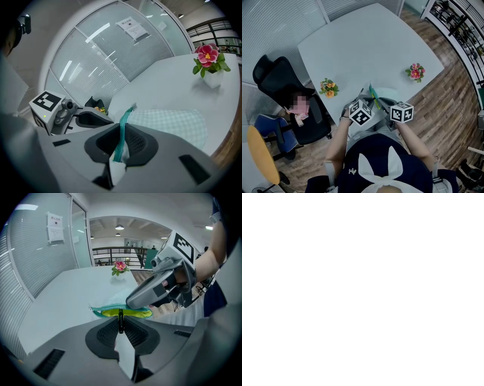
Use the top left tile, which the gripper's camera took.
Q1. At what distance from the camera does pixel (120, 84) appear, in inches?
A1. roughly 36.6 in

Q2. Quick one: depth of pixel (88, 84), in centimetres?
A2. roughly 90.8 cm

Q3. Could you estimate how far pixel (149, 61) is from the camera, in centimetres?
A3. roughly 82.5 cm

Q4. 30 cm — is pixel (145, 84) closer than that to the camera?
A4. no

